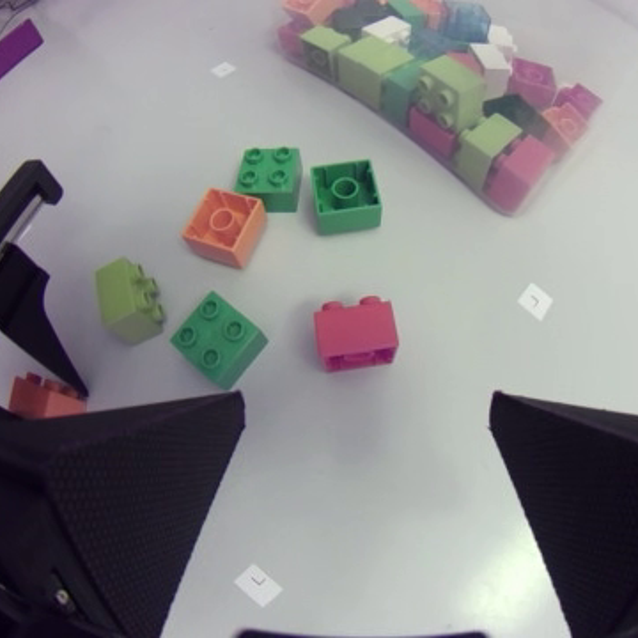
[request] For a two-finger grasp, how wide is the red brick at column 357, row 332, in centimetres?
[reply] Probably around 3.2 centimetres.
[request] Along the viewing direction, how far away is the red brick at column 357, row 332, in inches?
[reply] The camera is 6.2 inches from the red brick at column 357, row 332.
